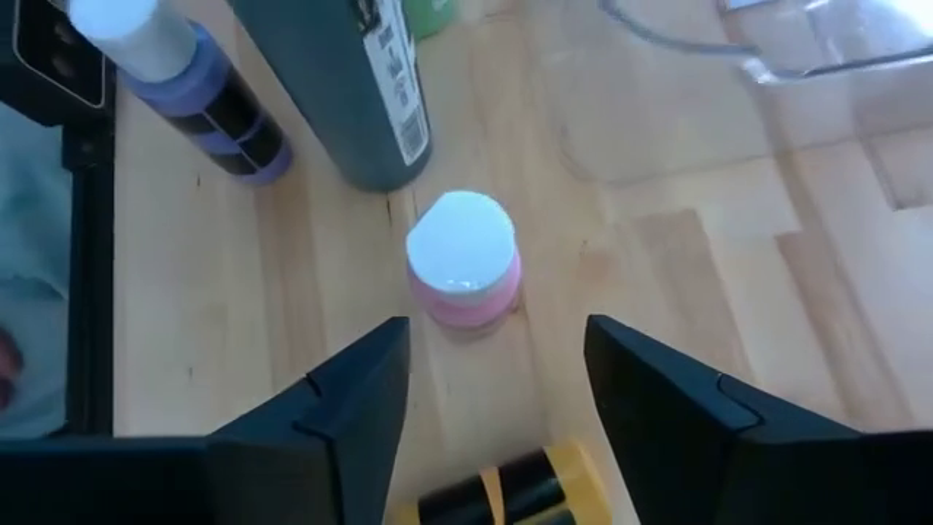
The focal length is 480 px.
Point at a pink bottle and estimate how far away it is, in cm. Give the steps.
Location: (462, 254)
Edge pixels: (408, 269), (518, 249)
Size in pixels = sqrt((518 - 408)**2 + (269 - 249)**2) = 112 px
Real size ~ 2.7 cm
Distance from the camera = focal length * real size / size in pixels = 480 * 2.7 / 112 = 11.6 cm
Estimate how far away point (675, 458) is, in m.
0.07
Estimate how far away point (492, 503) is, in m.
0.16
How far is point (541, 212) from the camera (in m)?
0.22
